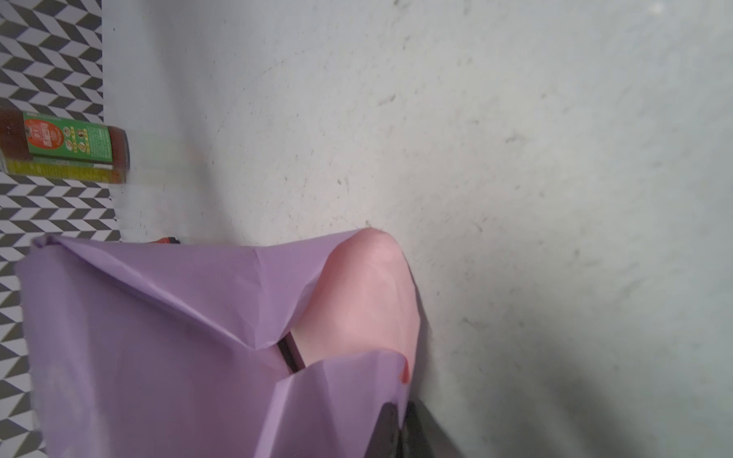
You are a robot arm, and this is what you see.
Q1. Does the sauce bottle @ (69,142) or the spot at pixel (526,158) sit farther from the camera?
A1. The sauce bottle @ (69,142), it's more distant.

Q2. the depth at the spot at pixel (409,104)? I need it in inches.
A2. Estimated at 3.4 in.

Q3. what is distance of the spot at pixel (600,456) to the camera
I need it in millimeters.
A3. I'd say 54 mm.

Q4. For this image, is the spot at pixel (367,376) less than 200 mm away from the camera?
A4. yes

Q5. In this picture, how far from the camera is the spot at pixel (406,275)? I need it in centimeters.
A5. Close to 8.9 cm.

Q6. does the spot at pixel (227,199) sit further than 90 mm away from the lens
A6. yes

